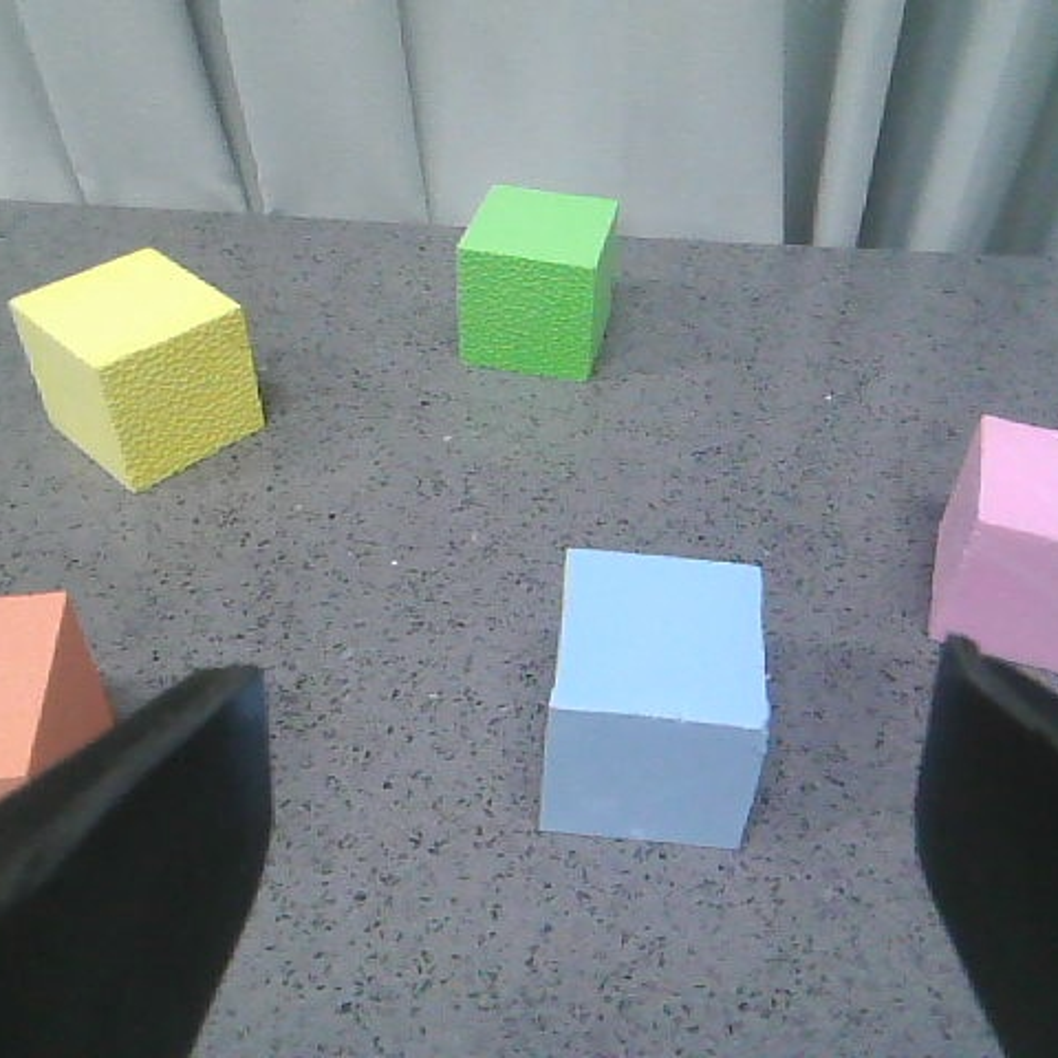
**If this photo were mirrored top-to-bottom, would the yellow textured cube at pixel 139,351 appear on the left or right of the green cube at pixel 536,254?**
Left.

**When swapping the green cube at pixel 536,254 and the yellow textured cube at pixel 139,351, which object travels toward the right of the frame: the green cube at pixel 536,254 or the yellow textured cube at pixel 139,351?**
The yellow textured cube.

